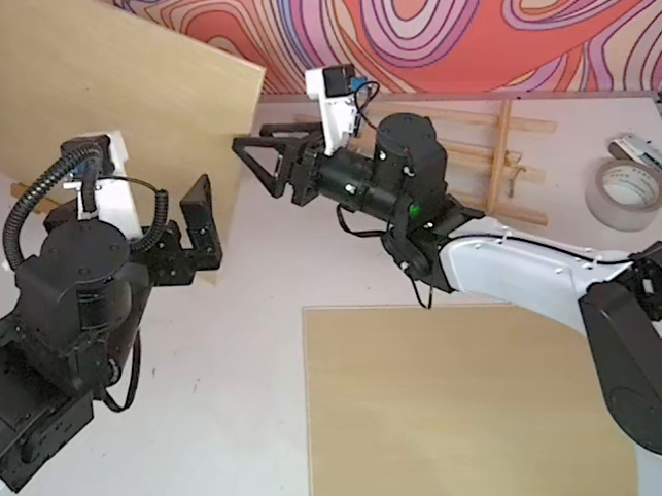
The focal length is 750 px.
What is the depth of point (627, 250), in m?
0.57
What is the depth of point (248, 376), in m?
0.93
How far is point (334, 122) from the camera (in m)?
0.79
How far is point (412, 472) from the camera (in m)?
0.85
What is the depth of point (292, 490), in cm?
84.1
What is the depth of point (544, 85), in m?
1.26
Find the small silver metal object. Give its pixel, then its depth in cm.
(631, 147), 113.1 cm
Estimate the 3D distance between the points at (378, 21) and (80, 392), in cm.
80.6
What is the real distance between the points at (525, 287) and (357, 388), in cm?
36.1
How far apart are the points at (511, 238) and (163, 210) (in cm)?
30.5
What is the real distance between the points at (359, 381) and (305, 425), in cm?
8.5
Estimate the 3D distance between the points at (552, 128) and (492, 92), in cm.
12.9
